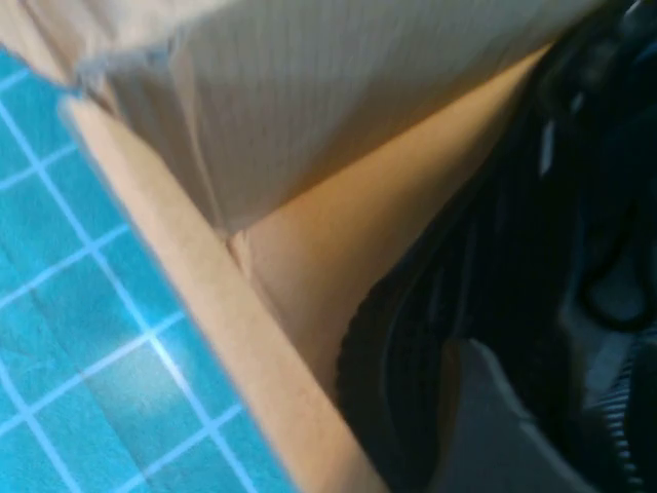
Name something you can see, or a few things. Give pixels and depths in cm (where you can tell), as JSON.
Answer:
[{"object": "box wall", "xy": [339, 113], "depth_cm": 19.1}, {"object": "dark shoe", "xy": [513, 256]}]

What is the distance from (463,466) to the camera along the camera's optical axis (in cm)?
6.7

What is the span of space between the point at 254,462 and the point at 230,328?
131 mm

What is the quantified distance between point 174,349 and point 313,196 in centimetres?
7.7

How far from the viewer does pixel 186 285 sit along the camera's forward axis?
101 mm

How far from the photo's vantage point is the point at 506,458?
6.9cm

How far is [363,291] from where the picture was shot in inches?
9.12

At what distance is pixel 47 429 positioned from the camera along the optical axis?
217 mm

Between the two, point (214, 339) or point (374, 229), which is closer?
point (214, 339)

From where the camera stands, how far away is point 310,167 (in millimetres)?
218

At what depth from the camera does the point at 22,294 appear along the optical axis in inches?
9.03

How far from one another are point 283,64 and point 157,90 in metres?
0.034

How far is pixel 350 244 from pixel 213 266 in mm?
133

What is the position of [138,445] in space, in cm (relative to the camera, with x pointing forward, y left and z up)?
(21.7, 6.5, -6.6)

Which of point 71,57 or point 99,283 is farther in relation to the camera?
point 99,283

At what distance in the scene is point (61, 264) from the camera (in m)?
0.233

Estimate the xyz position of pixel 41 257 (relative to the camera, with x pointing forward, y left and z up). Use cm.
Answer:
(23.3, 10.5, -0.1)
